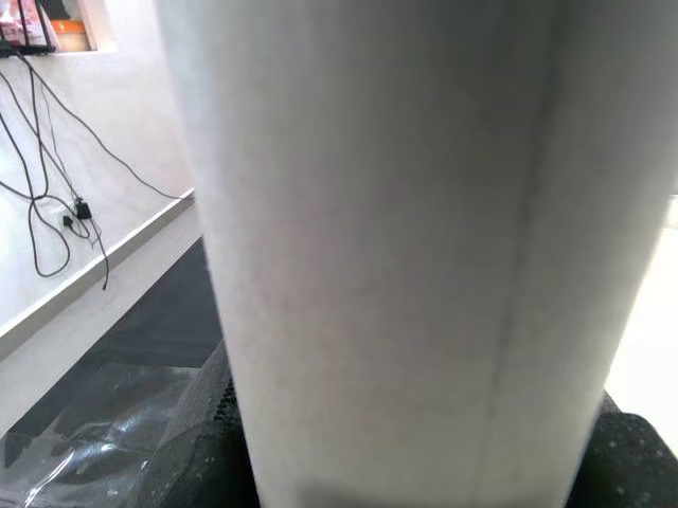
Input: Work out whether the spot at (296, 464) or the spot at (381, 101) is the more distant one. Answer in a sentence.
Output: When the spot at (296, 464) and the spot at (381, 101) are compared by camera distance, the farther is the spot at (296, 464).
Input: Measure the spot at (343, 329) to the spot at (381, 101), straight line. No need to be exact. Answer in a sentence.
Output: The distance of the spot at (343, 329) from the spot at (381, 101) is about 3cm.
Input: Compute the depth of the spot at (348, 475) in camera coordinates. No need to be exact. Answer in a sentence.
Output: From where the picture was taken, the spot at (348, 475) is about 6cm away.
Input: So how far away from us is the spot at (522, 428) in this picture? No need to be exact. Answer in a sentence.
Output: The z-distance from the camera to the spot at (522, 428) is 6cm.
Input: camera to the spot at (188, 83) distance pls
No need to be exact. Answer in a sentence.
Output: The range from the camera to the spot at (188, 83) is 5cm.
